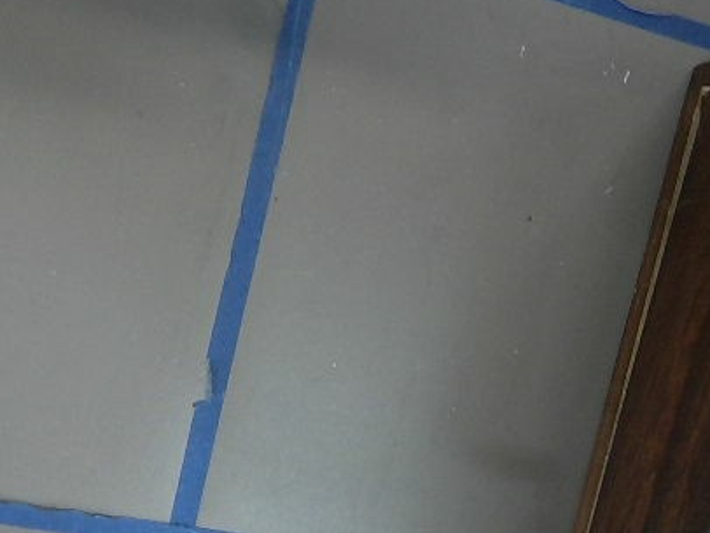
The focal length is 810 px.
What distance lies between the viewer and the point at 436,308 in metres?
0.326

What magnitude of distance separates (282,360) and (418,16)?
0.476 feet

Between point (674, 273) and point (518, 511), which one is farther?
point (518, 511)

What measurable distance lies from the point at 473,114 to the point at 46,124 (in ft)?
0.526

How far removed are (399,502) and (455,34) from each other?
0.191 m

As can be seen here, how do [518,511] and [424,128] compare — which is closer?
[424,128]

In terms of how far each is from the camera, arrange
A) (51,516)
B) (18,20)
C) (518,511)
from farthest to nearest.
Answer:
(518,511)
(51,516)
(18,20)

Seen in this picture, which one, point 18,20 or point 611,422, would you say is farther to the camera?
point 611,422

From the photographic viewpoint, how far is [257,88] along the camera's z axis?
1.009ft

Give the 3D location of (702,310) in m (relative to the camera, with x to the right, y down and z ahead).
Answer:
(0.125, 0.016, 0.286)

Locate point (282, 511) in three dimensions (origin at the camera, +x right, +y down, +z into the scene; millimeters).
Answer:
(-29, 98, 327)

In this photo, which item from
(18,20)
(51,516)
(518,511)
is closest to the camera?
(18,20)

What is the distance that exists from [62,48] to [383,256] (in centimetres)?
14.1

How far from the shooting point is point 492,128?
1.055 ft

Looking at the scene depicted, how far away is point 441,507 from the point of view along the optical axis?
0.336m

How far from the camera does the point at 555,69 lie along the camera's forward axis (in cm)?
32.2

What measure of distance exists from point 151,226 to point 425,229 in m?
0.105

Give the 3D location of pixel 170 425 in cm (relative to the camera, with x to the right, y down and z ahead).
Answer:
(-7.1, 6.1, 31.7)

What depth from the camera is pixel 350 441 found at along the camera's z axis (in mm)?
327

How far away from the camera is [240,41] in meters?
0.305

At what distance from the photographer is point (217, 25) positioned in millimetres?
303

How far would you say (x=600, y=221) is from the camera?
13.08 inches

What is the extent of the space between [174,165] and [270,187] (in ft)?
0.120
